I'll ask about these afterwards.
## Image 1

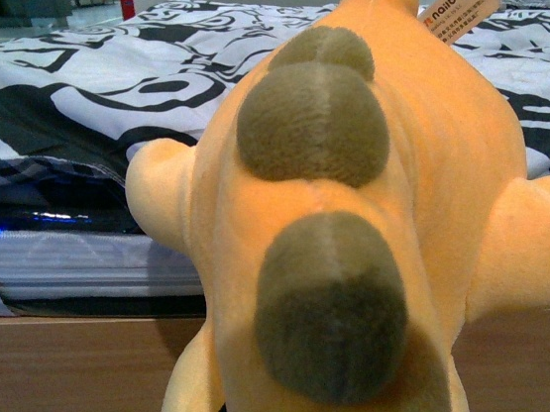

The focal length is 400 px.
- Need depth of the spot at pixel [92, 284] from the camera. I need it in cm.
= 25.0
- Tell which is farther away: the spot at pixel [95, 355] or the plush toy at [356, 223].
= spot at pixel [95, 355]
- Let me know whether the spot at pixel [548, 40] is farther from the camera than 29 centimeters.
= yes
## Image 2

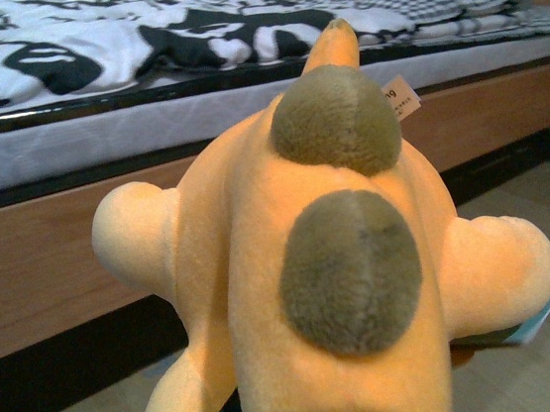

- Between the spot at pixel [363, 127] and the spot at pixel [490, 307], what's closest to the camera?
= spot at pixel [363, 127]
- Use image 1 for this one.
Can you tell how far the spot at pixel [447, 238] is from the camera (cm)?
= 10.5
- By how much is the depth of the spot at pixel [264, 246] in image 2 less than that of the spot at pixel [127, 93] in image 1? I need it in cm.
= 19.5
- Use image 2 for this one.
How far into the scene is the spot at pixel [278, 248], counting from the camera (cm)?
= 6.1
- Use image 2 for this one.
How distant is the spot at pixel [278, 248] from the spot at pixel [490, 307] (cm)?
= 9.6
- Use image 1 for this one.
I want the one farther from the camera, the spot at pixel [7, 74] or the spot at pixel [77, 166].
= spot at pixel [7, 74]
